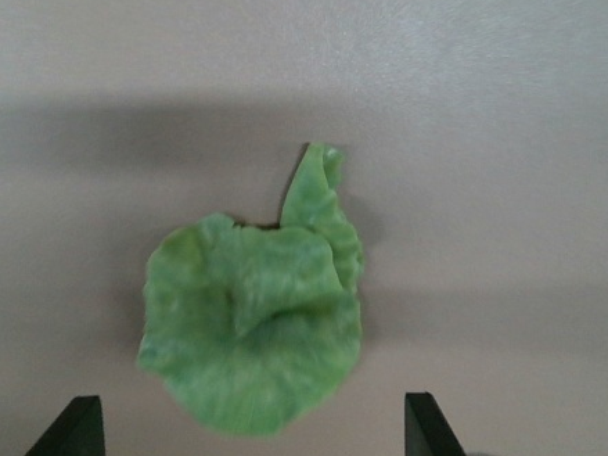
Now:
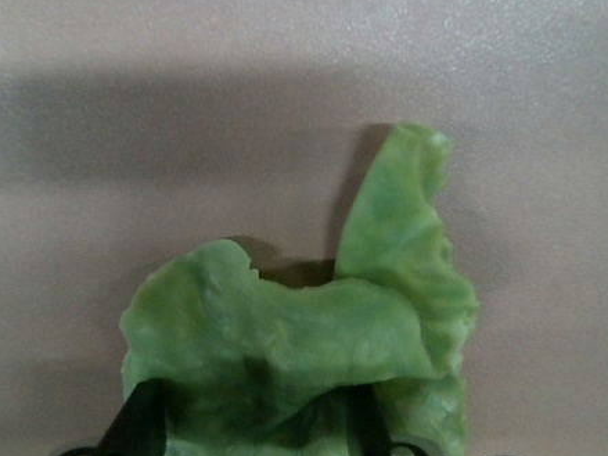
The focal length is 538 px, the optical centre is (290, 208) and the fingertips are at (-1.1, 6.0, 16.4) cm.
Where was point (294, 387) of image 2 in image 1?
[257, 305]
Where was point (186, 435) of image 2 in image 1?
[185, 336]
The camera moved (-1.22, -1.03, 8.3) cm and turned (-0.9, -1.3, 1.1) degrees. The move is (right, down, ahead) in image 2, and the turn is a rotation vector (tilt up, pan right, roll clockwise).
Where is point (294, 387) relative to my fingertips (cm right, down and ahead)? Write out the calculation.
In image 1: (257, 305)
Lens distortion: small
Without the rotation = (257, 305) rotated by (0.9, 1.3, -1.1) degrees = (271, 297)
Shift in y = 297 - 387 = -90 px
Pixels from centre = 297 - 208 = 89 px
Depth = (focal length * move down - pixels from centre * move ahead) / shift = (538 * (-1.03) - 89 * 8.3) / (-90) = (-554.14 - 738.7) / (-90) = -1292.84 / (-90) = 14.4 cm
Right of the camera = (x - centre x) * depth / focal length = (294 - 290) * 14.4 / 538 = 0.1 cm
Down from the camera = (y - centre y) * depth / focal length = (387 - 208) * 14.4 / 538 = 4.8 cm
Offset = (right, down, depth) - fingertips = (0.1, 4.8, 14.4) - (-1.1, 6.0, 16.4) = (1.2, -1.2, -2.0) cm
Is that point where the fingertips would close? maybe
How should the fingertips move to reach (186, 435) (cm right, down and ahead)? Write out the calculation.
In image 1: (185, 336)
Lens distortion: small
Without the rotation = (185, 336) rotated by (0.9, 1.3, -1.1) degrees = (200, 328)
Shift in y = 328 - 435 = -107 px
Pixels from centre = 328 - 208 = 120 px
Depth = (focal length * move down - pixels from centre * move ahead) / shift = (538 * (-1.03) - 120 * 8.3) / (-107) = (-554.14 - 996) / (-107) = -1550.14 / (-107) = 14.5 cm
Right of the camera = (x - centre x) * depth / focal length = (186 - 290) * 14.5 / 538 = -2.8 cm
Down from the camera = (y - centre y) * depth / focal length = (435 - 208) * 14.5 / 538 = 6.1 cm
Offset = (right, down, depth) - fingertips = (-2.8, 6.1, 14.5) - (-1.1, 6.0, 16.4) = (-1.7, 0.1, -1.9) cm
Is that point where the fingertips would close? yes
